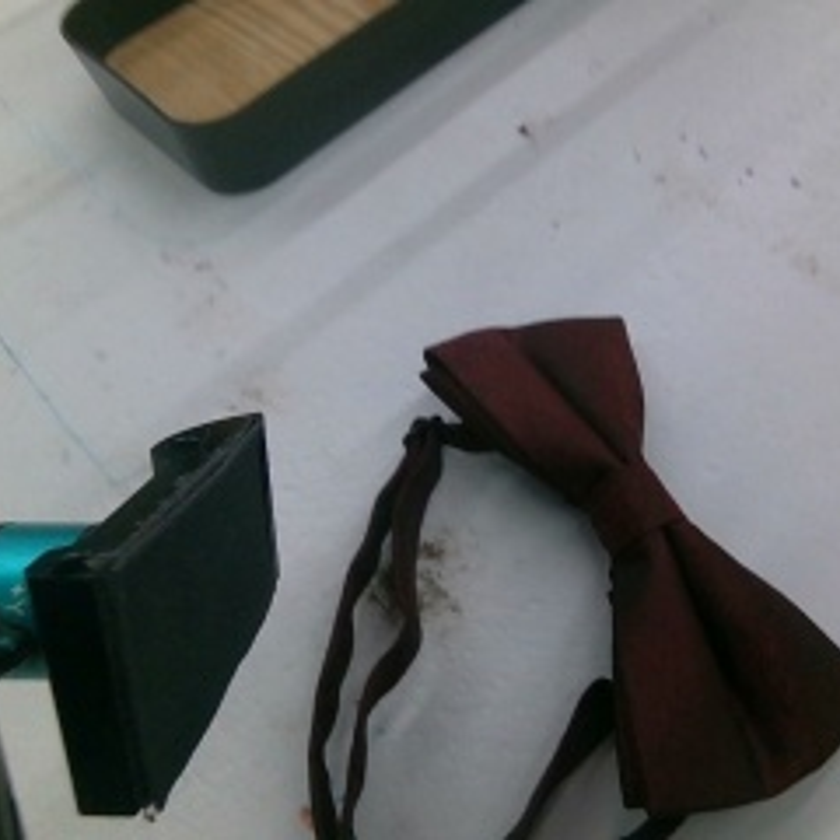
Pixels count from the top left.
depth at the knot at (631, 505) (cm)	17
